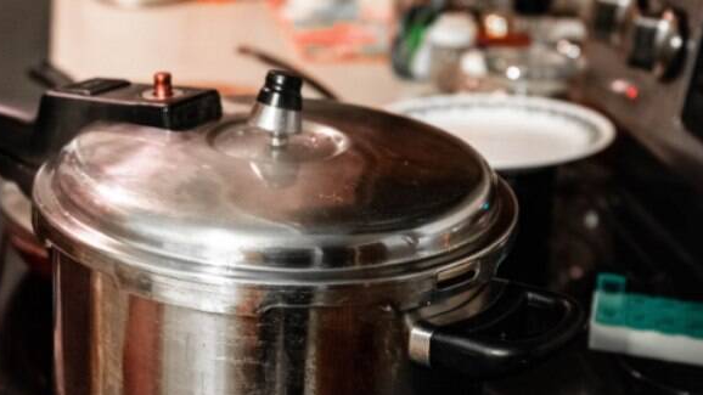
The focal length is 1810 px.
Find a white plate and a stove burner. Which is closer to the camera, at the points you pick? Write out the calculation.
White plate: pixel (516, 128), depth ≈ 144.5 cm
Stove burner: pixel (695, 381), depth ≈ 117.8 cm
Compare the depths: 117.8 < 144.5
Closer: stove burner
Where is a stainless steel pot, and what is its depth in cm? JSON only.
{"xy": [259, 320], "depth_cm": 87.8}
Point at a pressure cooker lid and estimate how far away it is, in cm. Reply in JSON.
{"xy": [275, 192], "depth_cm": 90.7}
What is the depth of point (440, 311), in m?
0.905
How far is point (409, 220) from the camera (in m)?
0.895
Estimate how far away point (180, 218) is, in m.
0.887
